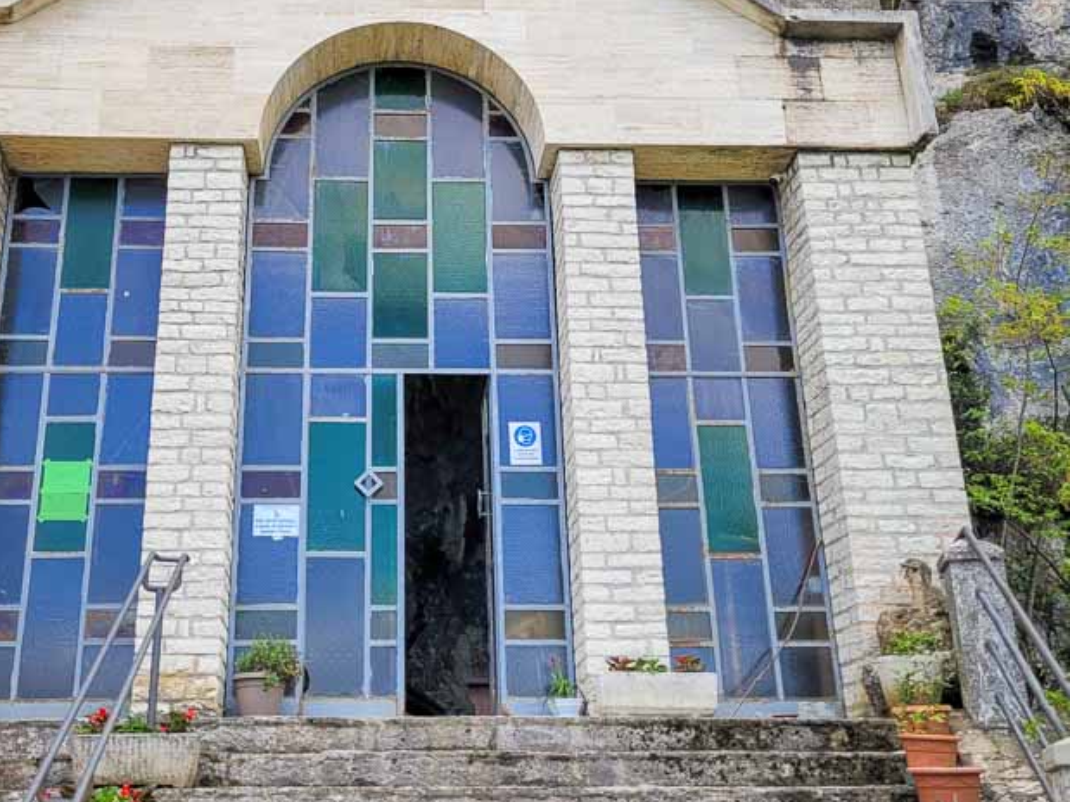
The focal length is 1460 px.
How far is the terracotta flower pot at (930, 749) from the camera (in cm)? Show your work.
Edges: (902, 749), (959, 747)
Physical size ≈ 27.1 cm
Size in pixels = √((959 − 902)² + (749 − 747)²) = 57 px
Distance = focal length × physical size ÷ size in pixels = 1460 × 27.1 ÷ 57 = 694.1 cm
